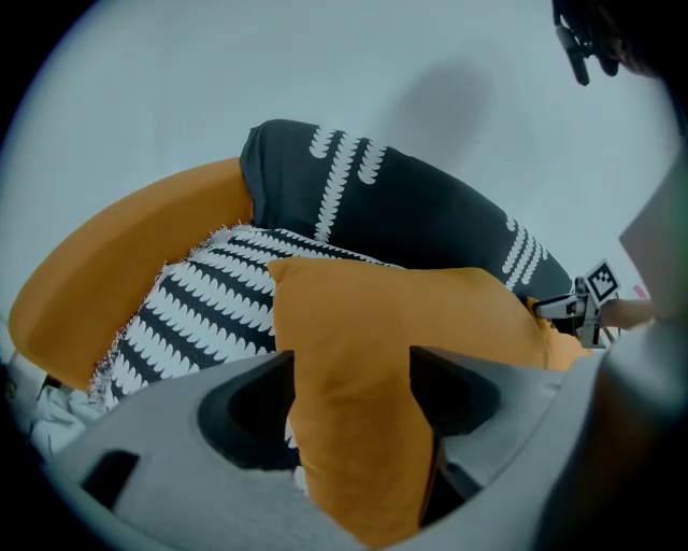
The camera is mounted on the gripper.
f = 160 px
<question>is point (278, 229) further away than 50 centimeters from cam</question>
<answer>No.</answer>
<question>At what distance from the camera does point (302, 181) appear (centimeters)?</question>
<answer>~36.3 centimeters.</answer>
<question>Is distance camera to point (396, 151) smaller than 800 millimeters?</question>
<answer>Yes.</answer>
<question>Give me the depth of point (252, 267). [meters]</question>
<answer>~0.288 meters.</answer>
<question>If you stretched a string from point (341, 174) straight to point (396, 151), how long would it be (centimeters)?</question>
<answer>~15.0 centimeters.</answer>
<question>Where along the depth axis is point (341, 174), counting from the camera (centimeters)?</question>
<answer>~35.2 centimeters.</answer>
